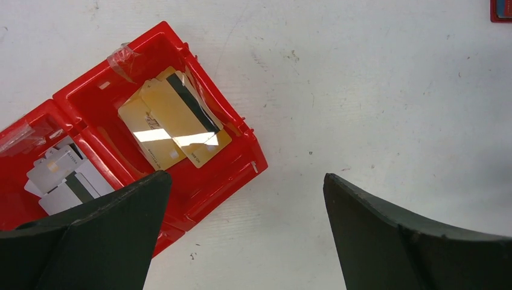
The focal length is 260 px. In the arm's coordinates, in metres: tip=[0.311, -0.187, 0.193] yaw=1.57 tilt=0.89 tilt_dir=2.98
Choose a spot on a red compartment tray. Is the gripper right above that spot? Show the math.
Red compartment tray: pixel (226, 181)
Going straight down, the gripper lands at: (224, 160)
Offset right in the picture: about 0.001 m
Offset up in the picture: about -0.021 m
Picture right, in the arm's axes = (cos(yaw), sin(yaw)) = (cos(1.57), sin(1.57)) = (0.001, 1.000)
Picture up, in the arm's axes = (-sin(yaw), cos(yaw)) = (-1.000, 0.001)
Move = offset right * picture right + offset up * picture up = 0.001 * (0.001, 1.000) + (-0.021) * (-1.000, 0.001) = (0.021, 0.001) m
Target = tip + move = (0.311, -0.187) + (0.021, 0.001) = (0.332, -0.186) m
Length of the move = sqrt(0.021^2 + 0.001^2) = 0.021 m
Lined up (within 0.02 m)? 0.021 >= 0.02, so no
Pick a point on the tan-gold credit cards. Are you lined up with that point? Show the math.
Tan-gold credit cards: pixel (176, 121)
Going straight down, the gripper lands at: (224, 160)
Offset right in the picture: about -0.057 m
Offset up in the picture: about 0.046 m
Picture right, in the arm's axes = (cos(yaw), sin(yaw)) = (cos(1.57), sin(1.57)) = (0.001, 1.000)
Picture up, in the arm's axes = (-sin(yaw), cos(yaw)) = (-1.000, 0.001)
Move = offset right * picture right + offset up * picture up = -0.057 * (0.001, 1.000) + 0.046 * (-1.000, 0.001) = (-0.046, -0.057) m
Target = tip + move = (0.311, -0.187) + (-0.046, -0.057) = (0.265, -0.244) m
Length of the move = sqrt((-0.046)^2 + (-0.057)^2) = 0.073 m
Lined up (within 0.02 m)? 0.073 >= 0.02, so no
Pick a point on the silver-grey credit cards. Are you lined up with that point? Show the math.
Silver-grey credit cards: pixel (61, 176)
Going straight down, the gripper lands at: (224, 160)
Offset right in the picture: about -0.180 m
Offset up in the picture: about -0.017 m
Picture right, in the arm's axes = (cos(yaw), sin(yaw)) = (cos(1.57), sin(1.57)) = (0.001, 1.000)
Picture up, in the arm's axes = (-sin(yaw), cos(yaw)) = (-1.000, 0.001)
Move = offset right * picture right + offset up * picture up = -0.180 * (0.001, 1.000) + (-0.017) * (-1.000, 0.001) = (0.017, -0.180) m
Target = tip + move = (0.311, -0.187) + (0.017, -0.180) = (0.328, -0.367) m
Length of the move = sqrt(0.017^2 + (-0.180)^2) = 0.181 m
Lined up (within 0.02 m)? 0.181 >= 0.02, so no
